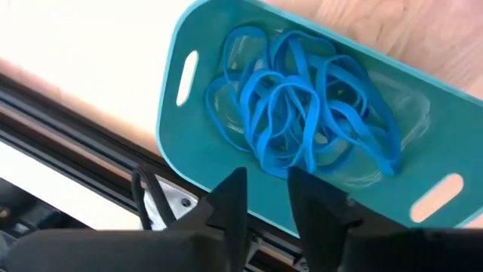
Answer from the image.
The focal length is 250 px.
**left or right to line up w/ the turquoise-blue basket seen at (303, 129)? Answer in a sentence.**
To center on the turquoise-blue basket seen at (303, 129), the arm must translate right.

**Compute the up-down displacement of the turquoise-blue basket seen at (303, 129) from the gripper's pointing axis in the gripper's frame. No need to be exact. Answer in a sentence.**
In the wrist camera image, the vertical offset of the turquoise-blue basket seen at (303, 129) from the gripper's pointing line is 1 centimetre up.

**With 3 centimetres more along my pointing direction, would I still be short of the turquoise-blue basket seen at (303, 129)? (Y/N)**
Y

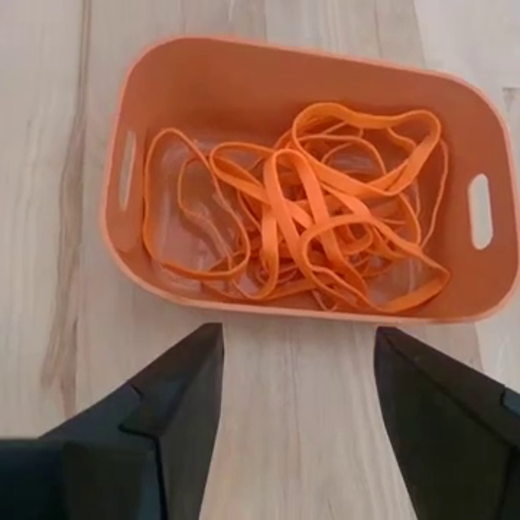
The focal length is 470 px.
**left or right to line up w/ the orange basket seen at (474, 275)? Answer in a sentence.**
To center on the orange basket seen at (474, 275), the arm must translate right.

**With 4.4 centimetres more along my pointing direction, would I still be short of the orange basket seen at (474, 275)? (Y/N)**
Y

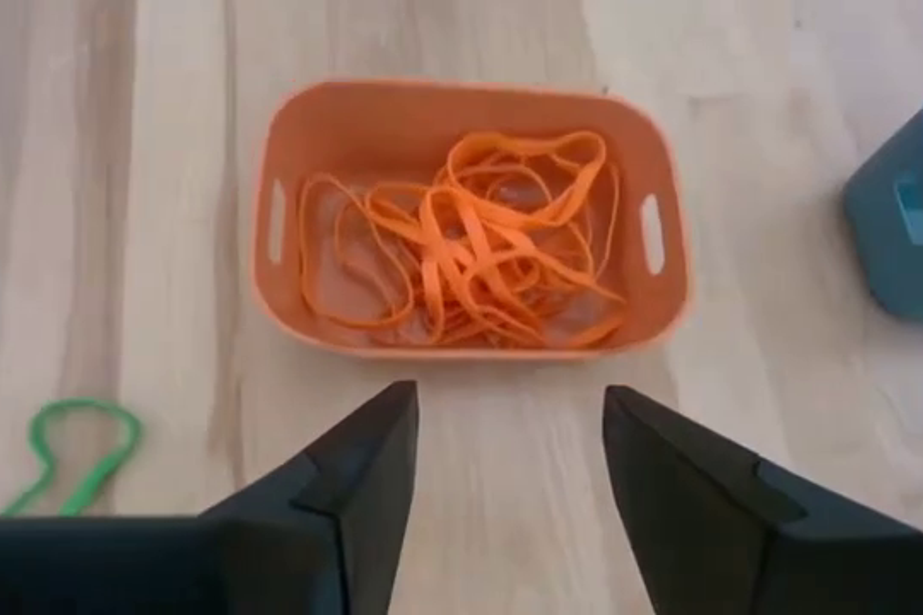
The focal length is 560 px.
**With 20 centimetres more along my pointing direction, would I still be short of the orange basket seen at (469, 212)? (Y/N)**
N

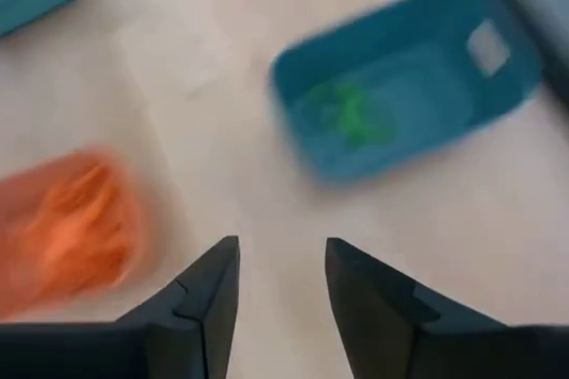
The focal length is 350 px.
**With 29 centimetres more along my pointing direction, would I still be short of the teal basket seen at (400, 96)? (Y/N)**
N

